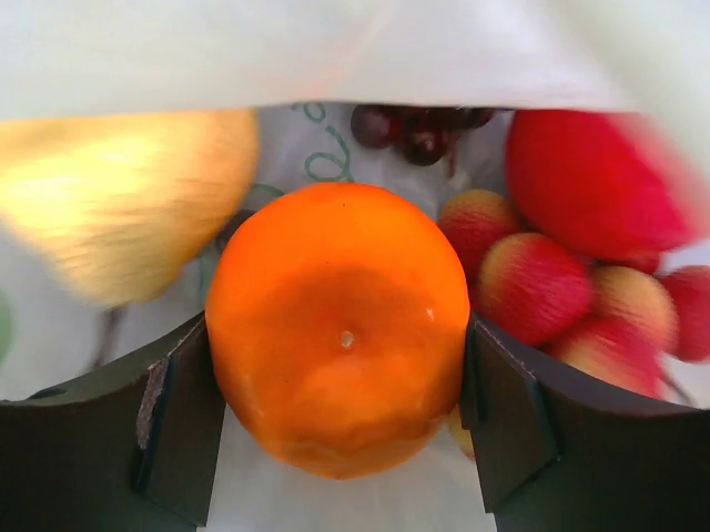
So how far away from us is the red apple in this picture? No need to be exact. 5 inches
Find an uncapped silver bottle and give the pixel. No uncapped silver bottle in view
